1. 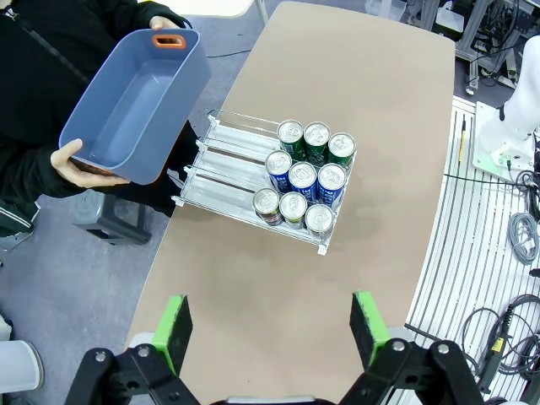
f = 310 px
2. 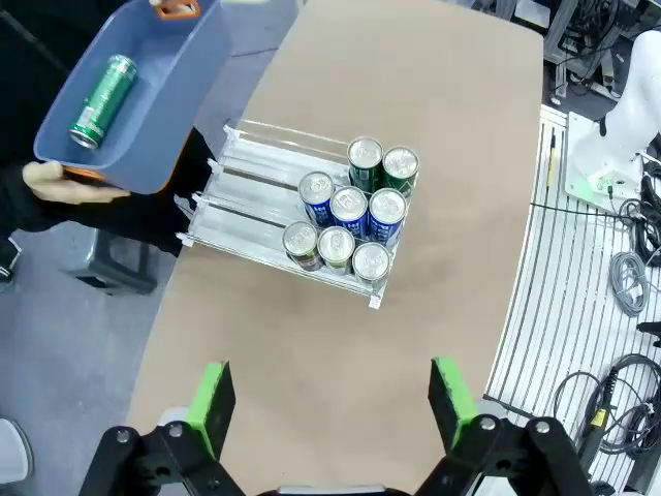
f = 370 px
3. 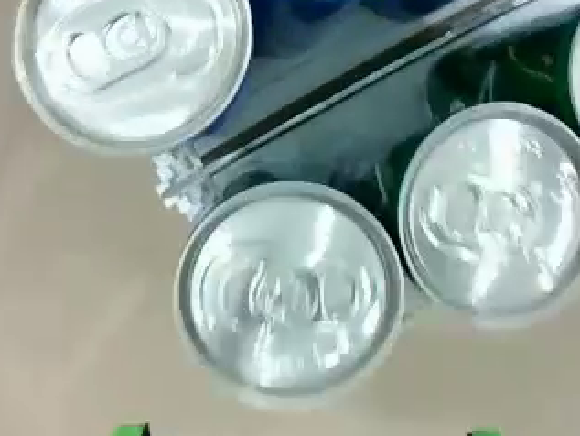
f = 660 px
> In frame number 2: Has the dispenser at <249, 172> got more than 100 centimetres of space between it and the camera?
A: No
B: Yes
A
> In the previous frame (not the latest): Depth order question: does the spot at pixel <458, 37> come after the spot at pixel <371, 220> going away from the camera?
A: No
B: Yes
B
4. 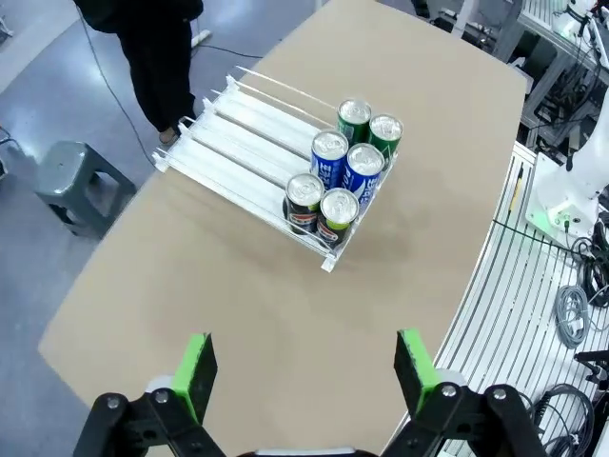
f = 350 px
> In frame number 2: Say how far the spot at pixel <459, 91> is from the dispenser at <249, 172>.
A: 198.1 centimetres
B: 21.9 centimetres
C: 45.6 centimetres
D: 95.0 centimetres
C
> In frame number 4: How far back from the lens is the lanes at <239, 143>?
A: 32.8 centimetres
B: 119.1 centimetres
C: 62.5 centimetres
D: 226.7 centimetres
C
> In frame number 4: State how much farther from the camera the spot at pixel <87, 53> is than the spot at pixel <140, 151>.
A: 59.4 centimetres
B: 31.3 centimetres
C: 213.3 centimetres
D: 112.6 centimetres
B
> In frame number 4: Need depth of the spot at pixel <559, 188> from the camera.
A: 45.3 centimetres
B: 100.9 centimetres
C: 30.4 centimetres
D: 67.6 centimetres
D
